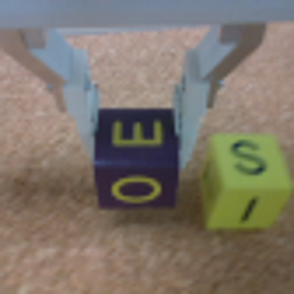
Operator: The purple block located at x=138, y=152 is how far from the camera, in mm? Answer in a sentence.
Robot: The camera is separated from the purple block located at x=138, y=152 by 162 millimeters.
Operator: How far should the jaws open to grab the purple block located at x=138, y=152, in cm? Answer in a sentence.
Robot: A grasp on the purple block located at x=138, y=152 requires a jaw opening of about 3.5 centimeters.
